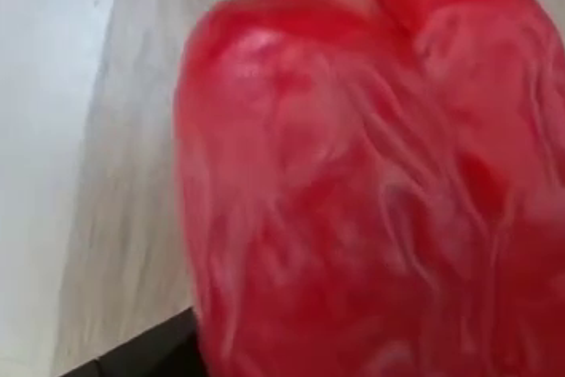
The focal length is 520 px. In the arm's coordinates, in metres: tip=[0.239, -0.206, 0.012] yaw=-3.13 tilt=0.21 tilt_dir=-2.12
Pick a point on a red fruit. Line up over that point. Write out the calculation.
Red fruit: pixel (401, 222)
Going straight down, the gripper lands at: (389, 317)
Error right in the image ≈ -0.006 m (as if seen from straight overhead; perspective puts the point's pixel right of the landing spot)
Error up in the image ≈ 0.027 m
Image right, in the arm's axes = (cos(yaw), sin(yaw)) = (cos(-3.13), sin(-3.13)) = (-1.000, -0.012)
Image up, in the arm's axes = (-sin(yaw), cos(yaw)) = (0.012, -1.000)
Move = error right × image right + error up × image up = -0.006 × (-1.000, -0.012) + 0.027 × (0.012, -1.000) = (0.006, -0.027) m
Goal = tip + move = (0.239, -0.206) + (0.006, -0.027) = (0.245, -0.233) m
Length of the move = √(0.006² + (-0.027)²) = 0.028 m
Lined up to begin with (within 0.02 m)? 0.028 ≥ 0.02, so no
